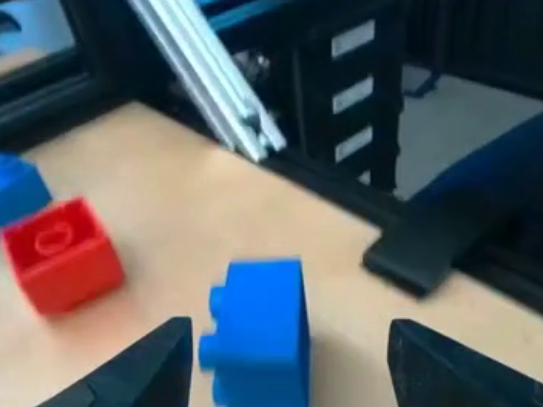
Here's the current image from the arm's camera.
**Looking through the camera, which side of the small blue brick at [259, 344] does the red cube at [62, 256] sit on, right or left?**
left

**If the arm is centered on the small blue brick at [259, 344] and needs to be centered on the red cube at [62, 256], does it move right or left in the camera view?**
left

